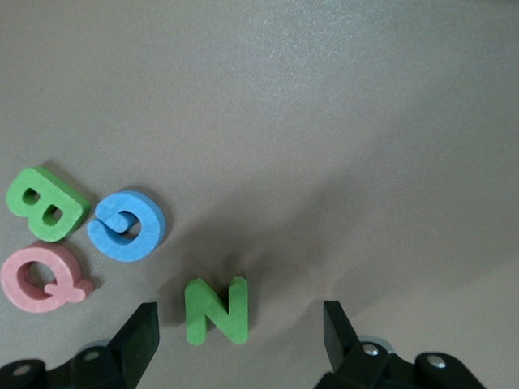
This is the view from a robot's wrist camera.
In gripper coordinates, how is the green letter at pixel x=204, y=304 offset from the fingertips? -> 1.6 centimetres to the left; 1.1 centimetres up; 1.6 centimetres back
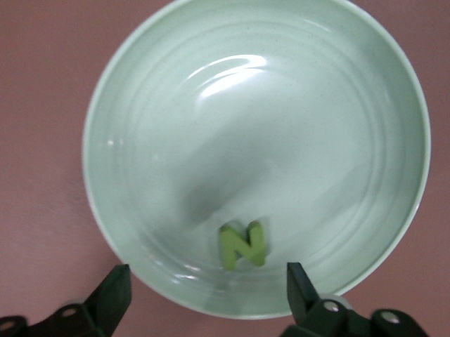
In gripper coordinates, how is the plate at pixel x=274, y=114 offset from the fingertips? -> 4.1 centimetres to the right; 9.3 centimetres up; 1.6 centimetres forward
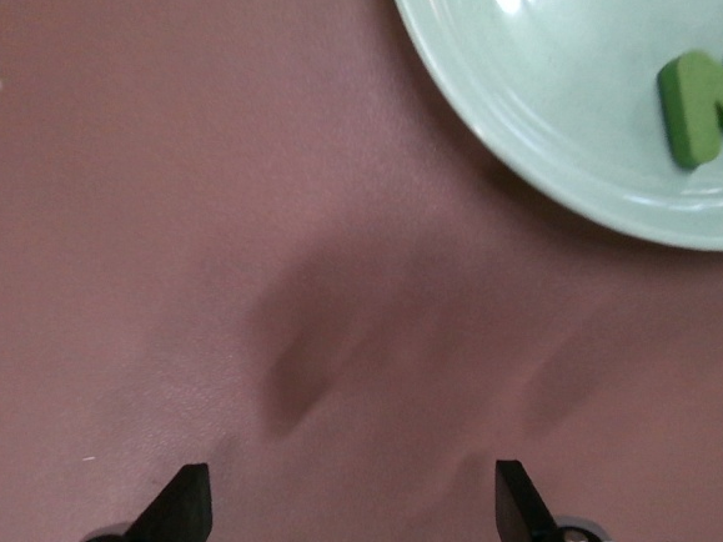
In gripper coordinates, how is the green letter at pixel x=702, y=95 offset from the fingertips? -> 10.3 centimetres to the right; 11.9 centimetres up; 1.2 centimetres back
